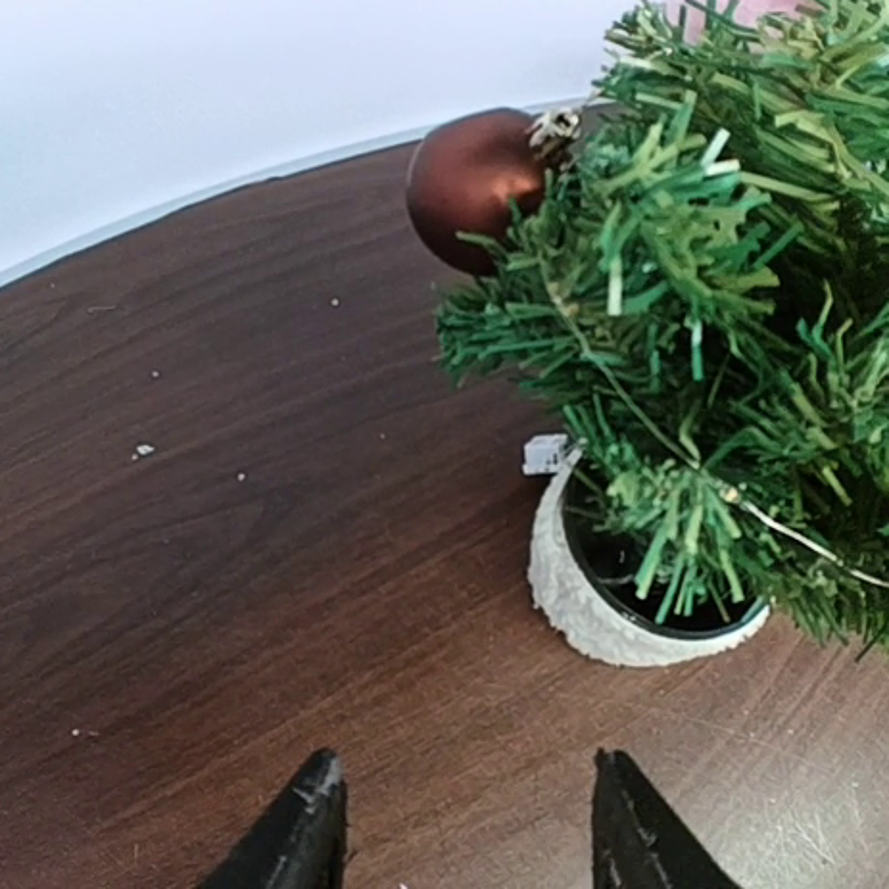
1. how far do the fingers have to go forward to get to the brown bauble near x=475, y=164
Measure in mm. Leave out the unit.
107
